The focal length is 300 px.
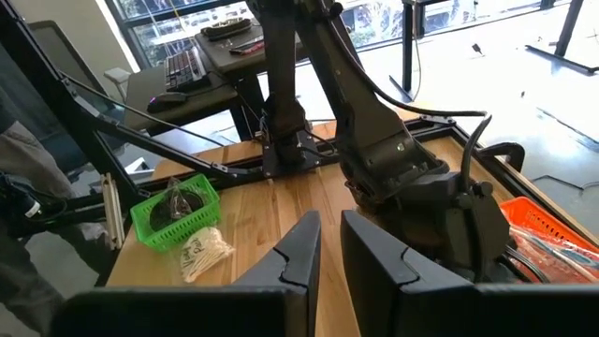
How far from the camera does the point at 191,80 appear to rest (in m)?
1.016

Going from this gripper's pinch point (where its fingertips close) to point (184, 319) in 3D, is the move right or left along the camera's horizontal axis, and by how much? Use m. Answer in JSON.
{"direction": "left", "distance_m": 0.025}

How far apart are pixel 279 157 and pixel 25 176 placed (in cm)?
59.9

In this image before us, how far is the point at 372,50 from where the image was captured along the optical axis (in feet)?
12.062

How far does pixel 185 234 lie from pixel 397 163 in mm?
428

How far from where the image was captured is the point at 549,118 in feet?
6.944

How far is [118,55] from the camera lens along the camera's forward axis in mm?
2997

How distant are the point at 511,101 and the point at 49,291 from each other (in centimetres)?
305.6

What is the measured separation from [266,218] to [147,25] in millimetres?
3532

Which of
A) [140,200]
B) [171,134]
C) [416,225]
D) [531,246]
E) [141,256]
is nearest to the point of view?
[416,225]

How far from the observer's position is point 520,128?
2.094 m

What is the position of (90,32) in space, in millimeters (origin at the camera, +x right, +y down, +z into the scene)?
(-2027, -1280, 2821)

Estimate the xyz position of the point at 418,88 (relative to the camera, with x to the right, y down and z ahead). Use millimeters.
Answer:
(1051, -743, 2812)

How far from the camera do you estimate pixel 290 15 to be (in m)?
0.351

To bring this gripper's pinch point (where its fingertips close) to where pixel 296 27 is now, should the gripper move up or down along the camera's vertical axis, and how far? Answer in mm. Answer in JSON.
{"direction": "up", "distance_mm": 177}

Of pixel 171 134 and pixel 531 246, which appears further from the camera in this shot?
pixel 171 134

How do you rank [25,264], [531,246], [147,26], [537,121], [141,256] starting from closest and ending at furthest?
[531,246] < [141,256] < [25,264] < [537,121] < [147,26]

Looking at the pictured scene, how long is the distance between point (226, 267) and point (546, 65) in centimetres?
340.4

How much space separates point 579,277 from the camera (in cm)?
35.2

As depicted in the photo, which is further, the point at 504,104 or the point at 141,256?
the point at 504,104

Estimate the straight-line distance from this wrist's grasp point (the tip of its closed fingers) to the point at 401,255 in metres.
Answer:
0.040

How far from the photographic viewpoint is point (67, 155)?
1.655 m

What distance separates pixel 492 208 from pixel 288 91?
0.368m

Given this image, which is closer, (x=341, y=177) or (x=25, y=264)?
(x=341, y=177)

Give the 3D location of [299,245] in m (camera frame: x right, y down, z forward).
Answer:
(-0.001, 0.019, 0.076)

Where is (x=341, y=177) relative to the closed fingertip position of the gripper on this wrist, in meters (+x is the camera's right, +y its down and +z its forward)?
(0.065, 0.001, 0.537)

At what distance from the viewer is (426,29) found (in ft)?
11.500
